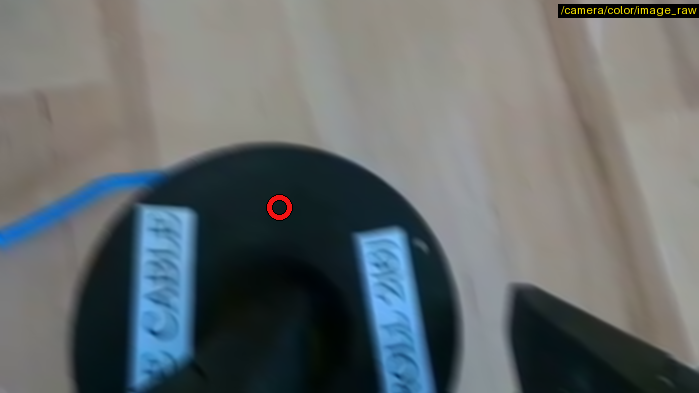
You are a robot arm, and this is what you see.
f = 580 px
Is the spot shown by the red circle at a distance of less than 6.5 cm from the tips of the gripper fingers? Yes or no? Yes
